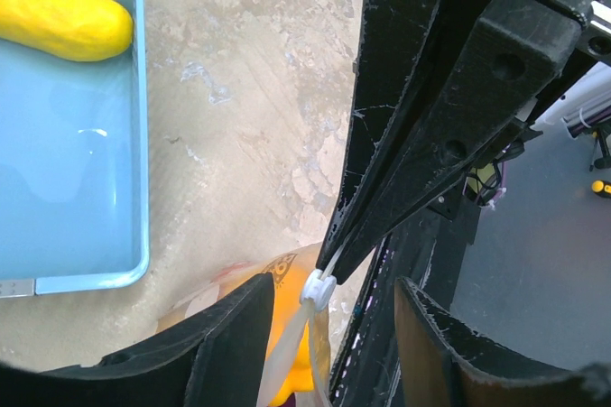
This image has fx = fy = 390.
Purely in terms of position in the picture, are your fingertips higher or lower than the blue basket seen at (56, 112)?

Lower

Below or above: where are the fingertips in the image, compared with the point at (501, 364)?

Above

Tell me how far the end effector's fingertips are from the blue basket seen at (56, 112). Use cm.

Approximately 35.1 cm

